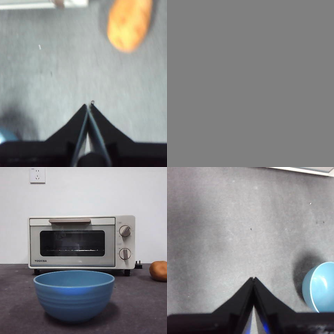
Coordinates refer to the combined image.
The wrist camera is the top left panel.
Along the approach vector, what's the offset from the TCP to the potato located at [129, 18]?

15.8 cm

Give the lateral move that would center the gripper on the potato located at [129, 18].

6.1 cm right

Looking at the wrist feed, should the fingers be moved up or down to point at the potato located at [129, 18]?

Up

